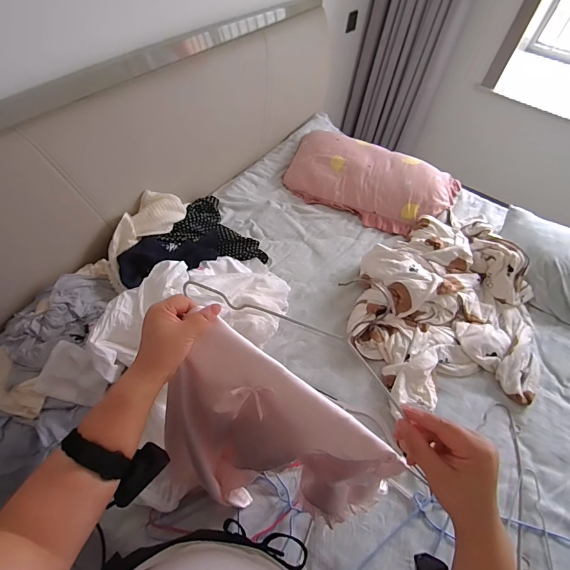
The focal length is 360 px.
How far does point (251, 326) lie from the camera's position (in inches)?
40.67

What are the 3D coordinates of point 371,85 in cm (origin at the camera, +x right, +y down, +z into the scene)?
(55.3, -128.1, 239.4)

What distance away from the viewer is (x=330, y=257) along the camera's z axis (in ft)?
4.445

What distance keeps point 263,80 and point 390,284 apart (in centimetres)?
96.3

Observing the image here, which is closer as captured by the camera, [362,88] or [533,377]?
[533,377]

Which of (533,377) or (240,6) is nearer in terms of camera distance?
(533,377)

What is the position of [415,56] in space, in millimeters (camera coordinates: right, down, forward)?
(746, -1307, 2147)

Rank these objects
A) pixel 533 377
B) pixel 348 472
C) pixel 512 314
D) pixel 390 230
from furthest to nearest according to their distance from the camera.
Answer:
pixel 390 230
pixel 512 314
pixel 533 377
pixel 348 472

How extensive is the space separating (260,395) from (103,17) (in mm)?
1364

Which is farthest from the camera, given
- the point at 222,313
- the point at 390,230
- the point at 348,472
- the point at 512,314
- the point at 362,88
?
the point at 362,88

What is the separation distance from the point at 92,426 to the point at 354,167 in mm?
1411

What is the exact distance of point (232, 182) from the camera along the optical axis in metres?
1.515

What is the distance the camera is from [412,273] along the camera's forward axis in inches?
45.16

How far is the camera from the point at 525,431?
1.023 metres

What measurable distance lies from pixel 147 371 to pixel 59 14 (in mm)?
1195

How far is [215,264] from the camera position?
1210 mm

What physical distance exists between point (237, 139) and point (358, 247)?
2.162 feet

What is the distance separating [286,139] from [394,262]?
2.871 feet

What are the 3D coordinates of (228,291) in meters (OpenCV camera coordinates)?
(-0.170, 0.018, 1.073)

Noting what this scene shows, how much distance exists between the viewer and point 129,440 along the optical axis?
39.9 centimetres

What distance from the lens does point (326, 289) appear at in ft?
4.069

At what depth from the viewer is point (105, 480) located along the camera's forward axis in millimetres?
374

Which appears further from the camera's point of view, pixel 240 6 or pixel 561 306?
pixel 240 6
